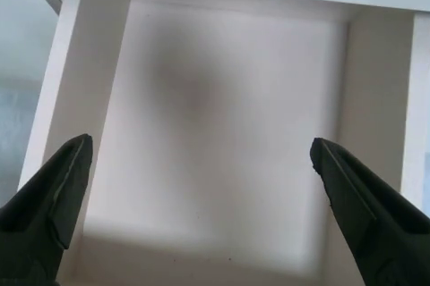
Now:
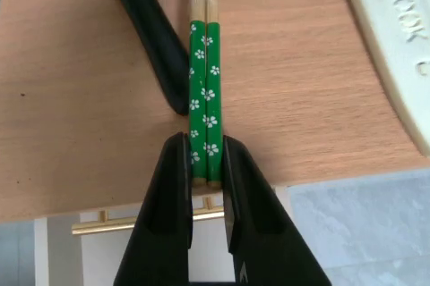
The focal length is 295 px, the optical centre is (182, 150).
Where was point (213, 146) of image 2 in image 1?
out of view
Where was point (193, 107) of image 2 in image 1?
out of view
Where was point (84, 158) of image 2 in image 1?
out of view
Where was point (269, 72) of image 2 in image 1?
out of view
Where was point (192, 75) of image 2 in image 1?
out of view
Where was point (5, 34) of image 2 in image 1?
out of view
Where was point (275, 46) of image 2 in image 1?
out of view
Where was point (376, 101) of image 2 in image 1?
out of view
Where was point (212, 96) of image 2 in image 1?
out of view
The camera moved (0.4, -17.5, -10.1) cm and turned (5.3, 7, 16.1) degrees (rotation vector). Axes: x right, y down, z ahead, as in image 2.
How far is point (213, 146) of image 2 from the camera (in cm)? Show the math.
In image 1: out of view, so can't triangulate
Depth: about 11.5 cm
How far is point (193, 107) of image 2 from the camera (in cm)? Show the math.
In image 1: out of view, so can't triangulate
Depth: about 12.0 cm
